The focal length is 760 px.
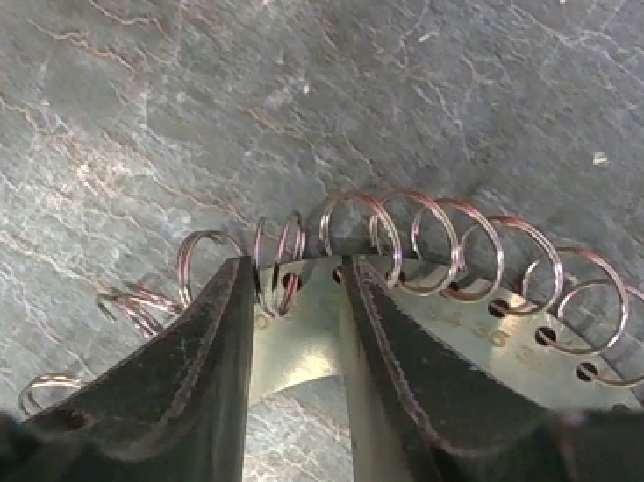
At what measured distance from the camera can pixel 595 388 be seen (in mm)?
164

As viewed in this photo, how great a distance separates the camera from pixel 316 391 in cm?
17.5

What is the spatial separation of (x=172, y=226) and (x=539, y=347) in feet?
0.279

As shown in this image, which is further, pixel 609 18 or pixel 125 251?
pixel 125 251

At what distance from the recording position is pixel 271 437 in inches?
7.03

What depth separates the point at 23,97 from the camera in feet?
0.564

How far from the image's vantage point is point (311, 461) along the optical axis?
17.8 centimetres

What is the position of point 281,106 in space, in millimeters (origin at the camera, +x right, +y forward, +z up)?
(-9, 165, 30)

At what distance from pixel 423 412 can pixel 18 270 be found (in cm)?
13.1

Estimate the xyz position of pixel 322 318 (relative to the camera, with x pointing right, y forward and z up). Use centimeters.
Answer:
(0.0, 17.0, -1.7)

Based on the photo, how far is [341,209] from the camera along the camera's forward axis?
0.549 ft

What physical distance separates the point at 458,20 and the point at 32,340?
12.4cm

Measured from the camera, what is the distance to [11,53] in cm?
17.1

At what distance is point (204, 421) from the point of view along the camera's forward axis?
0.256 ft

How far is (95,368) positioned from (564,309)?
0.108 metres

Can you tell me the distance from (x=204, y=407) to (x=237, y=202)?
9.3 cm

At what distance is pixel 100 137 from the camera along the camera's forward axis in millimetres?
171

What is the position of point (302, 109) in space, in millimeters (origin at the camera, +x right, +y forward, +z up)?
(-4, 165, 29)

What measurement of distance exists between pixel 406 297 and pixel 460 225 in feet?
0.064

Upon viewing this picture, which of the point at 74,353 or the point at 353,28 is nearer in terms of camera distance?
the point at 353,28
